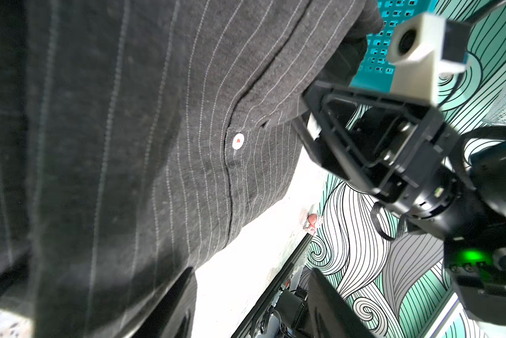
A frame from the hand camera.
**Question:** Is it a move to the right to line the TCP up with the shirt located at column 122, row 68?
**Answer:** no

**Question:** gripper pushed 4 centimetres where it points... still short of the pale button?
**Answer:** yes

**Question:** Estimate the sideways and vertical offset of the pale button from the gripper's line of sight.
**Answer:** left 1 centimetre, up 4 centimetres

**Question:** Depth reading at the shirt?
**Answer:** 5 centimetres

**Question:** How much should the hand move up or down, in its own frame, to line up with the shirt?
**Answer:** up 8 centimetres

